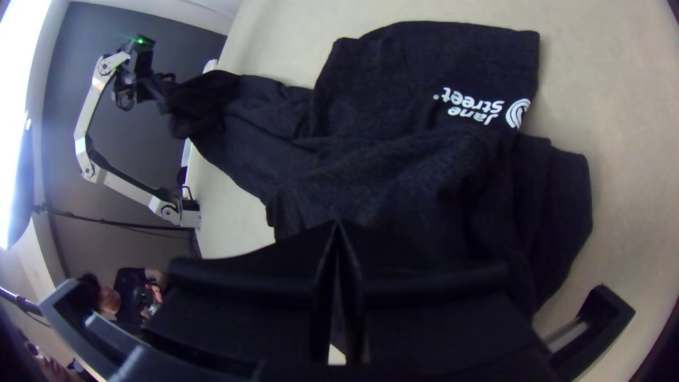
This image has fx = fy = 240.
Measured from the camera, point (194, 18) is 1.067 m away.
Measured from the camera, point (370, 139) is 0.159 m away.
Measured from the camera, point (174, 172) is 1.254 m away.
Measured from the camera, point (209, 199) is 0.524 m away.
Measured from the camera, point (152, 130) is 1.152 m away.
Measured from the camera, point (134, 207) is 1.048 m away.
